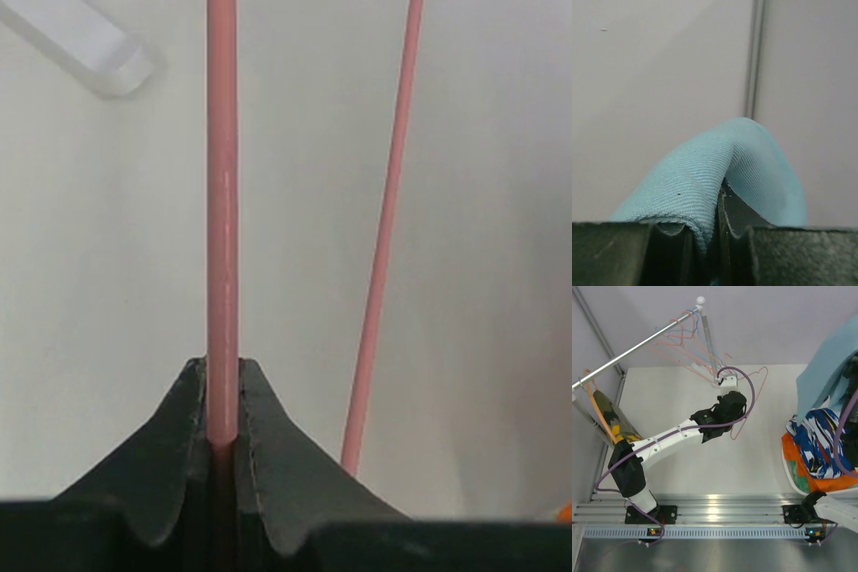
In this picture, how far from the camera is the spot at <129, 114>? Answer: I'd say 0.385 meters.
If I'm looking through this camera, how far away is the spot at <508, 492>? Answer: It's 0.419 meters away.
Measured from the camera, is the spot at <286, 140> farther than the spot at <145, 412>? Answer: yes
